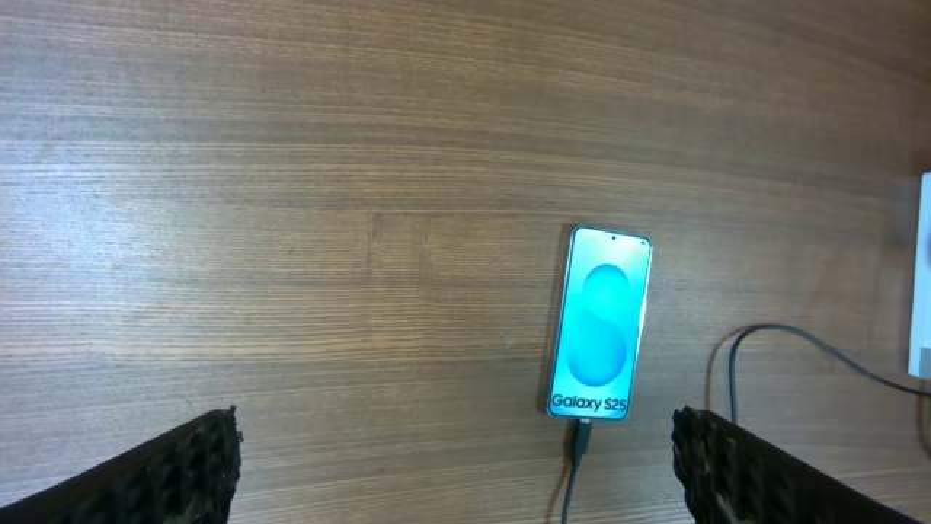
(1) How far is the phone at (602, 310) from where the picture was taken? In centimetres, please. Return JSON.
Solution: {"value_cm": 36.5}
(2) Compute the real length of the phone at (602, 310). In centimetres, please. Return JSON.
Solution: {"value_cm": 14.6}
